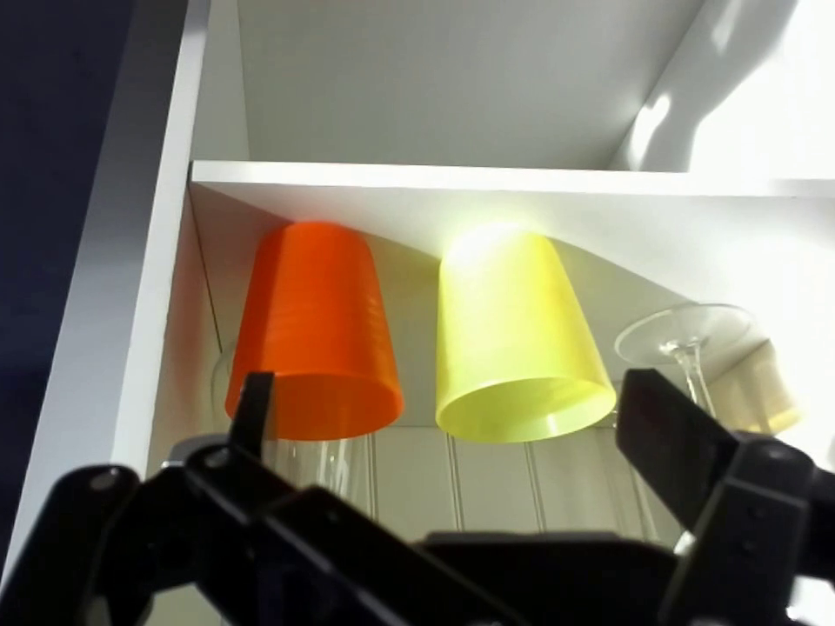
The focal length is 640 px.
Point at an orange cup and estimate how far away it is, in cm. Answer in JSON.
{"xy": [318, 322], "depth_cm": 25.7}
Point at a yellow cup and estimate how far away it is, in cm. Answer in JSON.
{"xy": [511, 325], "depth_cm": 26.7}
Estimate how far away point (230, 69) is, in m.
0.442
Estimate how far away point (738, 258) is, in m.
0.326
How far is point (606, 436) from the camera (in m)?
0.515
